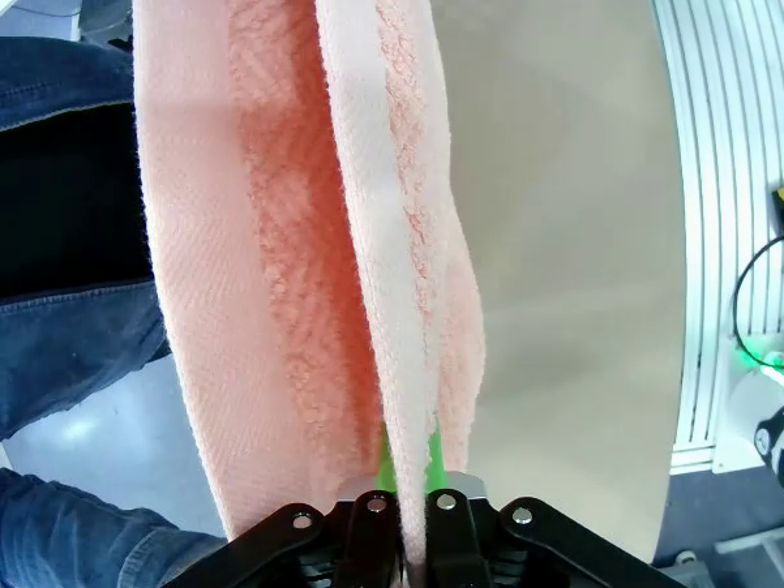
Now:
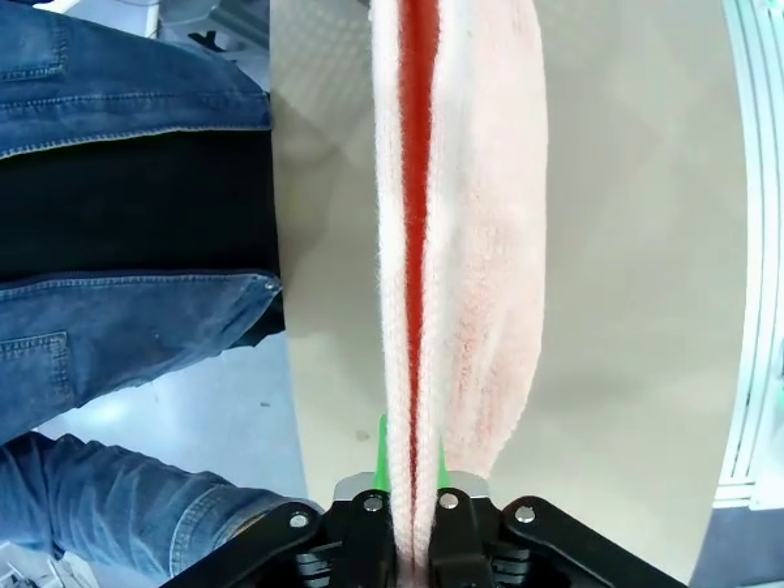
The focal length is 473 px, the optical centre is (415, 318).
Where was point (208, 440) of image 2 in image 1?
[170, 447]
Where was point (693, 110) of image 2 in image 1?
[609, 65]
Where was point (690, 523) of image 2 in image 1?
[647, 495]
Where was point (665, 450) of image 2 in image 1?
[611, 423]
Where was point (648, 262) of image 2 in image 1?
[572, 230]
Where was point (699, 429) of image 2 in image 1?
[645, 399]
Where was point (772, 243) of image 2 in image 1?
[711, 198]
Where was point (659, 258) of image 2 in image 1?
[583, 225]
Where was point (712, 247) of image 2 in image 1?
[641, 208]
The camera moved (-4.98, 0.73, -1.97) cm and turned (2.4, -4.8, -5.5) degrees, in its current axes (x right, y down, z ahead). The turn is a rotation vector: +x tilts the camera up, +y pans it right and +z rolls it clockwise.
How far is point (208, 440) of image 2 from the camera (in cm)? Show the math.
Match in image 1: (170, 447)
Lens distortion: too large to triangulate
Depth by eye ≈ 190.3 cm
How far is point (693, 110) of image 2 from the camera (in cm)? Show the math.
Match in image 1: (609, 65)
Lens distortion: too large to triangulate
Depth by eye ≈ 44.0 cm
